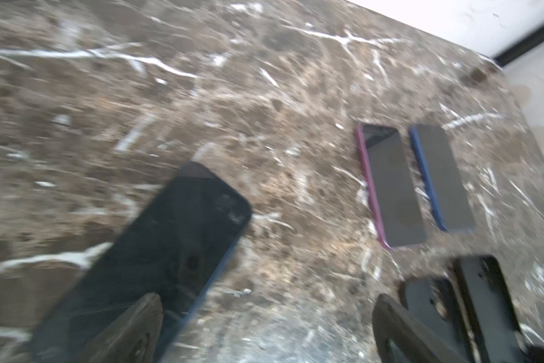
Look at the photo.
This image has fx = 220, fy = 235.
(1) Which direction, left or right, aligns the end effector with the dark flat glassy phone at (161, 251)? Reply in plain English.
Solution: I'd say left.
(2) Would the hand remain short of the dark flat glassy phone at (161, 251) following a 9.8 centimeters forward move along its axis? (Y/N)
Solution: N
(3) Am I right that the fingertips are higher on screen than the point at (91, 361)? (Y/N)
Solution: Y.
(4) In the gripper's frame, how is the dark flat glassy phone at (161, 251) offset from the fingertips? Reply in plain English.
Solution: You'd move 7.5 centimeters left, 2.4 centimeters down and 6.0 centimeters forward.
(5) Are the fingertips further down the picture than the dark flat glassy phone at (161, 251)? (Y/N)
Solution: Y.
